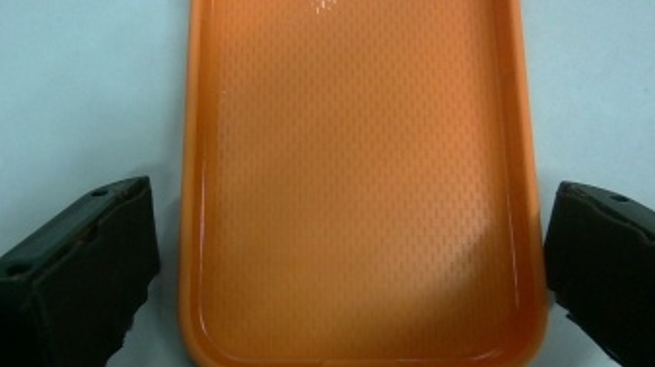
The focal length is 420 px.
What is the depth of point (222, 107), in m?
0.101
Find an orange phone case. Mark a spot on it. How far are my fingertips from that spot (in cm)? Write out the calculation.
Where the fingertips would meet: pixel (349, 209), depth ≈ 11.2 cm
Orange phone case: pixel (364, 276), depth ≈ 9.4 cm
Forward = object depth - fingertip depth = 9.4 - 11.2 = -1.8 cm
Right of the fingertips ≈ 0.2 cm
Down from the fingertips ≈ 1.4 cm
Distance = sqrt(forward^2 + right^2 + down^2) = sqrt((-1.8)^2 + 0.2^2 + 1.4^2) = 2.3 cm
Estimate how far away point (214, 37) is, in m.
0.104
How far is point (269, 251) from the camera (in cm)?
9.5
